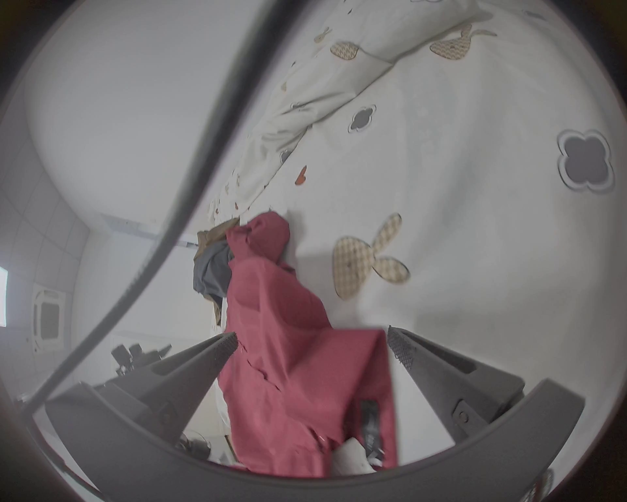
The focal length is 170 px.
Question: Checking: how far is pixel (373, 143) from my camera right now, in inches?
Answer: Close to 6.1 inches.

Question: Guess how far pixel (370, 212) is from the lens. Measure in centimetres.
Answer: Estimated at 14.4 centimetres.

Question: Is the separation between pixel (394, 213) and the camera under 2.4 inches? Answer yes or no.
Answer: no

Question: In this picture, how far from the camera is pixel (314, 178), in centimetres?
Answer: Maybe 24.1 centimetres.

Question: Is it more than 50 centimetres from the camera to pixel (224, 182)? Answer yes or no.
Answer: yes

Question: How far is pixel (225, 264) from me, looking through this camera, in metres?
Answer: Roughly 0.613 metres from the viewpoint.

